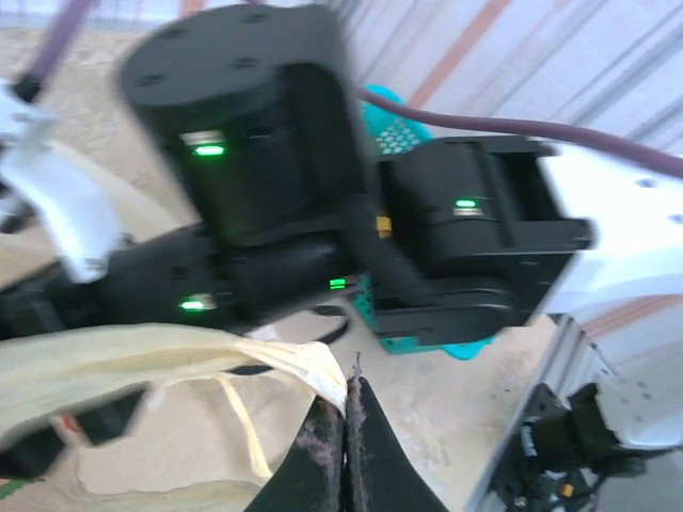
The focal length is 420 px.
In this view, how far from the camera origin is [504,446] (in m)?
0.497

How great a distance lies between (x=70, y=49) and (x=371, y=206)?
0.513m

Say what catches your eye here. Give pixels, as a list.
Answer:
- cream plastic bag (149, 352)

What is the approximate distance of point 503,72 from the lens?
2.236 feet

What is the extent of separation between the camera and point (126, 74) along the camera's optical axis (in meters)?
0.120

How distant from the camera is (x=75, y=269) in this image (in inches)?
6.24

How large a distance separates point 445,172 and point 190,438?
11.41 inches

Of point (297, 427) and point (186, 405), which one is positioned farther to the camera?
point (297, 427)

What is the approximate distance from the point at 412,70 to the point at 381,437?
811 mm

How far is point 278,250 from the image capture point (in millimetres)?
167

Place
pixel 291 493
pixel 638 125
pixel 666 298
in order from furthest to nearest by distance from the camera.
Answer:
pixel 666 298, pixel 638 125, pixel 291 493

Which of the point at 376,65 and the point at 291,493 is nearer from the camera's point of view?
the point at 291,493

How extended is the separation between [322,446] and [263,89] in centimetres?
9.0

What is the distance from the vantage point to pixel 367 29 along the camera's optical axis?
0.799 m

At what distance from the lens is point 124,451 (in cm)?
30.2

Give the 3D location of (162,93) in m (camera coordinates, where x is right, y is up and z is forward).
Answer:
(-0.047, 0.043, 0.112)

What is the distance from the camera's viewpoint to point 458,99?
2.432 feet

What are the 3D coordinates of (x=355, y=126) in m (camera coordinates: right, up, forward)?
(0.006, 0.040, 0.130)
